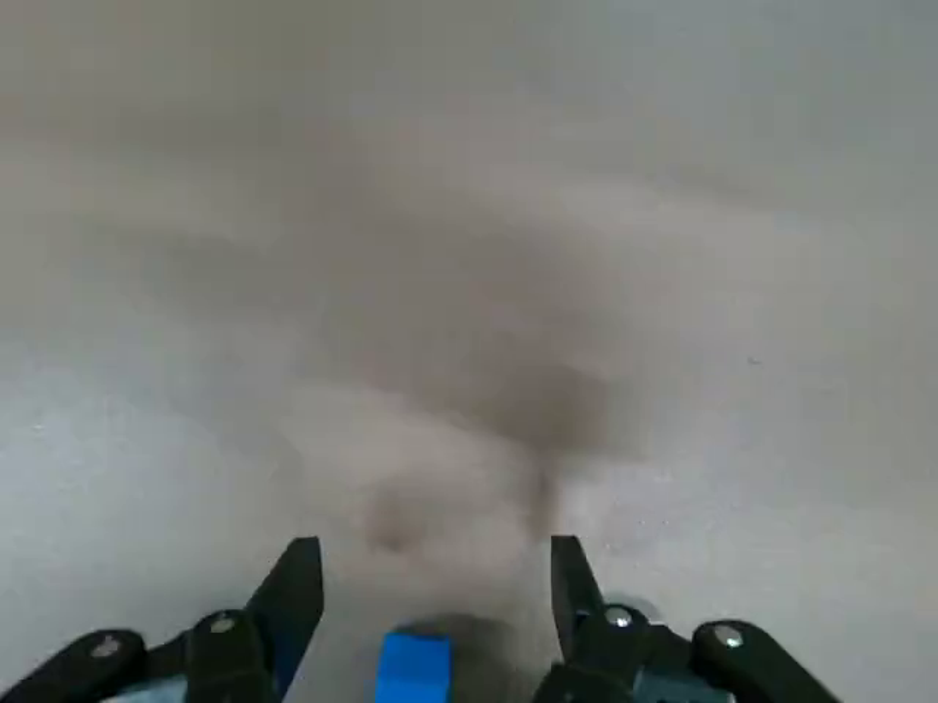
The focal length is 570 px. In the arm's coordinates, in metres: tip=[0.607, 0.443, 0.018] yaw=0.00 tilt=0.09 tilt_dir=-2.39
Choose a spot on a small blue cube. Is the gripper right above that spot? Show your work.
Small blue cube: pixel (415, 665)
Where the gripper would land: (443, 536)
Error right in the image: about -0.007 m
Error up in the image: about -0.031 m
Image right, in the arm's axes = (cos(yaw), sin(yaw)) = (cos(0.00), sin(0.00)) = (1.000, 0.000)
Image up, in the arm's axes = (-sin(yaw), cos(yaw)) = (0.000, 1.000)
Move = error right * image right + error up * image up = -0.007 * (1.000, 0.000) + (-0.031) * (0.000, 1.000) = (-0.007, -0.031) m
Target = tip + move = (0.607, 0.443) + (-0.007, -0.031) = (0.600, 0.412) m
Distance to move = sqrt((-0.007)^2 + (-0.031)^2) = 0.032 m
Lined up (within 0.02 m)? 0.032 >= 0.02, so no
